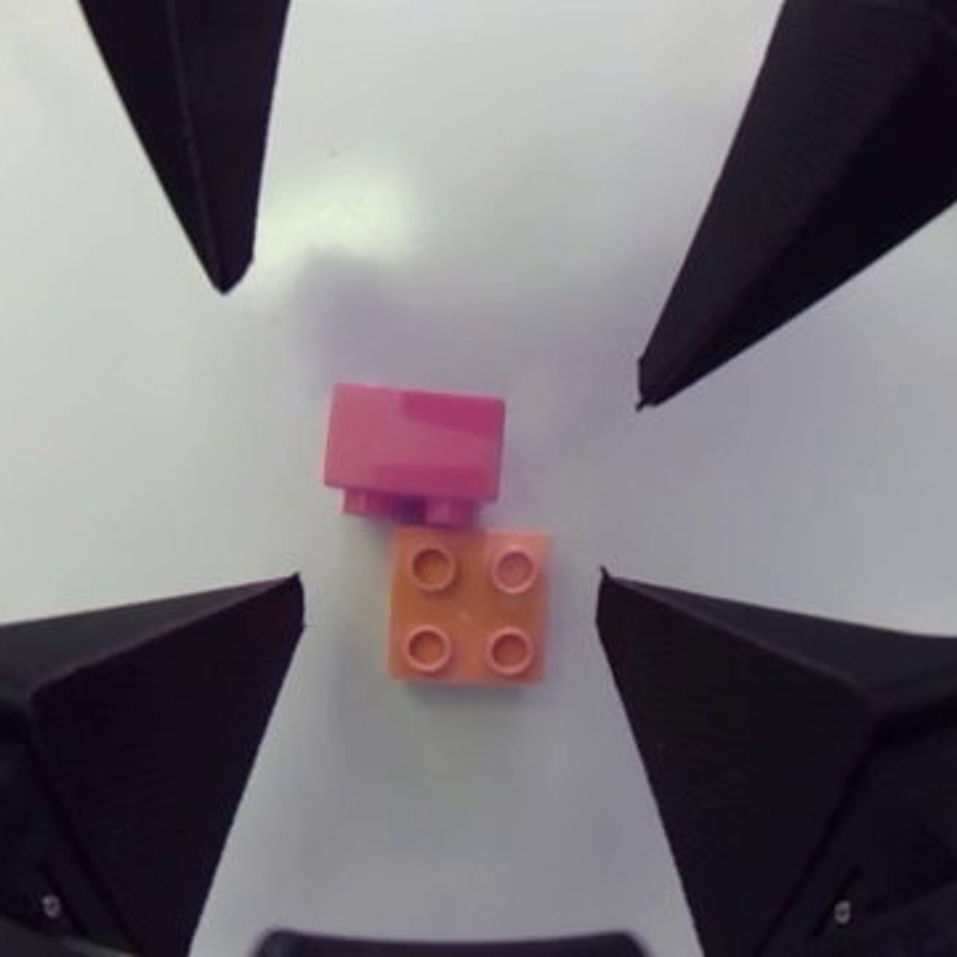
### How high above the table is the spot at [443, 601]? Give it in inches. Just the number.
0.8

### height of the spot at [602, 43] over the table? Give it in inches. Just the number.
0.0

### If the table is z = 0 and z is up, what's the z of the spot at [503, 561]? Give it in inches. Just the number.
0.7

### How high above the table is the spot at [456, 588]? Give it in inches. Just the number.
0.8

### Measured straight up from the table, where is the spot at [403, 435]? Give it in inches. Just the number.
1.2

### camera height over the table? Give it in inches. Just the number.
5.4

